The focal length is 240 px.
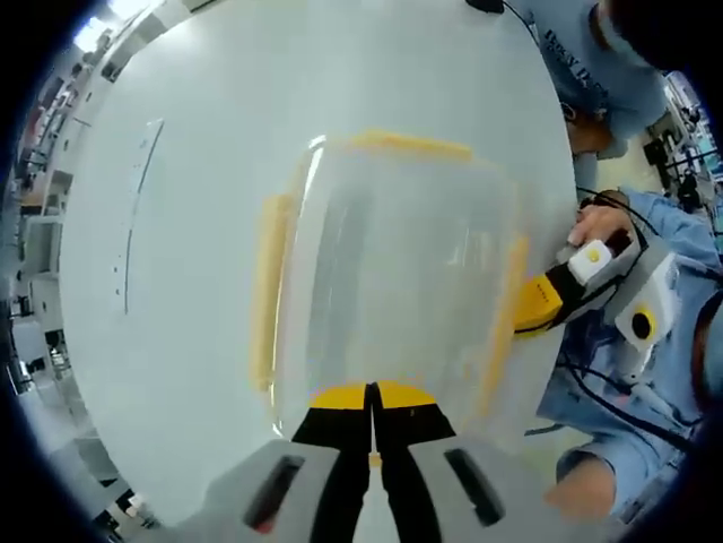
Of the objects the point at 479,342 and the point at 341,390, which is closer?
the point at 341,390

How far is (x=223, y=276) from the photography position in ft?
0.655

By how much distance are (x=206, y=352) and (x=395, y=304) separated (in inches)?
8.07

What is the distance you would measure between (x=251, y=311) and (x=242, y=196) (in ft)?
0.358

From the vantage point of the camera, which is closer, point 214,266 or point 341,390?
point 341,390

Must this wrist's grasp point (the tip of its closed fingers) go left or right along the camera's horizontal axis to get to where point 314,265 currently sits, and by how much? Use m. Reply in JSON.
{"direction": "left", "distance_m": 0.042}

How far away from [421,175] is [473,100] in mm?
120

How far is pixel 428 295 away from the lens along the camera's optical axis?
19.4 cm

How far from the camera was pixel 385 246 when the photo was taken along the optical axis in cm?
19.4

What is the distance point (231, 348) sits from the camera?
0.201 metres

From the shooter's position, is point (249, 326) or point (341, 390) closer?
point (341, 390)

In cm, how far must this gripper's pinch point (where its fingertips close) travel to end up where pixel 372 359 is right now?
7.7

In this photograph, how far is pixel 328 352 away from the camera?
19.7 cm

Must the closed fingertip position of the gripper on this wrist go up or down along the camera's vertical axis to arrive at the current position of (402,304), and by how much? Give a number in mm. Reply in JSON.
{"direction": "up", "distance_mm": 22}

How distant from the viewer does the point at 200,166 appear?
0.653 feet

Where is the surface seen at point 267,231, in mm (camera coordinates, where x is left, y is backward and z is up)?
(90, -197, 35)

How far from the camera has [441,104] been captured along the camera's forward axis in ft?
0.623

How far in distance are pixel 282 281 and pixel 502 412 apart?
0.260m

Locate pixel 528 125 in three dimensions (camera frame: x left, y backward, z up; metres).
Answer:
(-0.181, -0.187, 0.164)

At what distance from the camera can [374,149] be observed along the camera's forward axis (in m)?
0.193

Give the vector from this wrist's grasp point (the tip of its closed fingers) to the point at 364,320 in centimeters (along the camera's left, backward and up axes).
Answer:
(0.0, -7.1, 0.9)

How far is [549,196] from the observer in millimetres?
188

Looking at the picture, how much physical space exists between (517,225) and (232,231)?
0.270 meters

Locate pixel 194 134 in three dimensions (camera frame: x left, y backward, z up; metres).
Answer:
(0.212, -0.199, 0.167)

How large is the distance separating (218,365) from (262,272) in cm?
11.9
